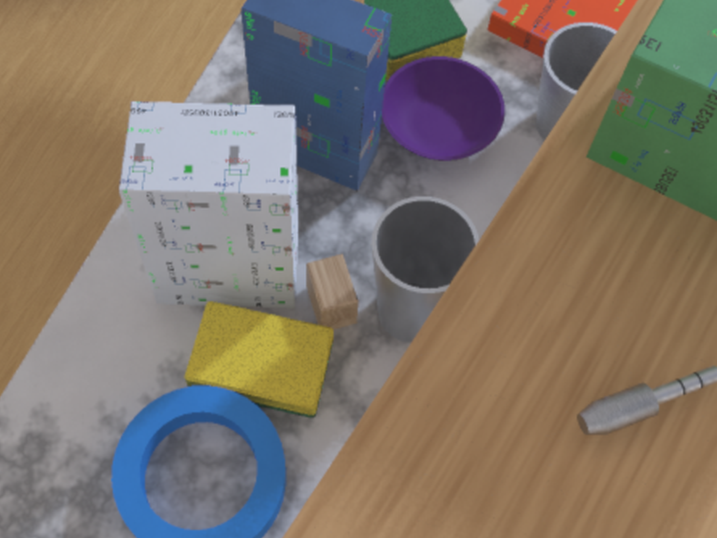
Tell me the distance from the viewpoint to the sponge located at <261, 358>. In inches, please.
27.9
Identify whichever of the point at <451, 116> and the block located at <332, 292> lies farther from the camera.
point at <451, 116>
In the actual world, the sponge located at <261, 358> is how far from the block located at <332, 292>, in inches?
2.6
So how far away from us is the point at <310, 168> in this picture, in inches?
31.3
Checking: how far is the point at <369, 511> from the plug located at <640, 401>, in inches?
4.3
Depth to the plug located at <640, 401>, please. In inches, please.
15.6
